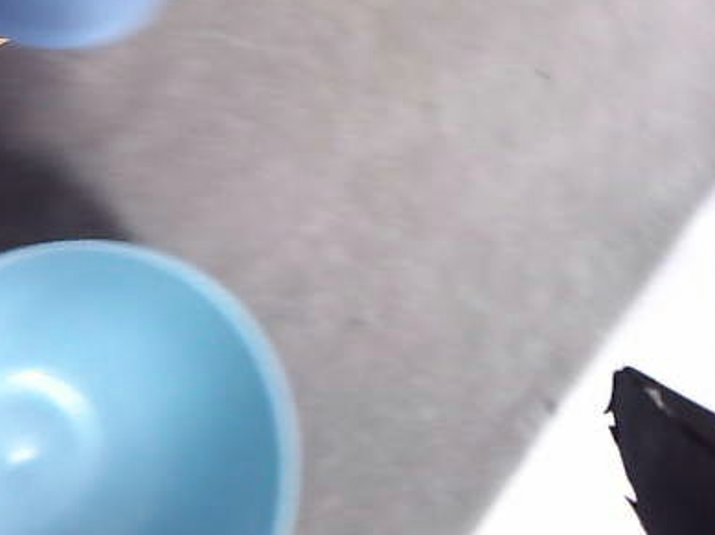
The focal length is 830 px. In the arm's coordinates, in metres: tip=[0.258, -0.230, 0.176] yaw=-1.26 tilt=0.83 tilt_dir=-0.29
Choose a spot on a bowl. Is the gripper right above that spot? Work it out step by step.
Bowl: at (111, 462)
Spot straight below the gripper: (33, 426)
Error right in the image ≈ 0.023 m
Error up in the image ≈ -0.010 m
Image right, in the arm's axes = (cos(yaw), sin(yaw)) = (cos(-1.26), sin(-1.26)) = (0.306, -0.952)
Image up, in the arm's axes = (-sin(yaw), cos(yaw)) = (0.952, 0.306)
Move = error right · image right + error up · image up = 0.023 · (0.306, -0.952) + (-0.010) · (0.952, 0.306) = (-0.002, -0.025) m
Goal = tip + move = (0.258, -0.230) + (-0.002, -0.025) = (0.256, -0.255) m
Distance to move = √((-0.002)² + (-0.025)²) = 0.025 m
Lined up (within 0.02 m)? 0.025 ≥ 0.02, so no
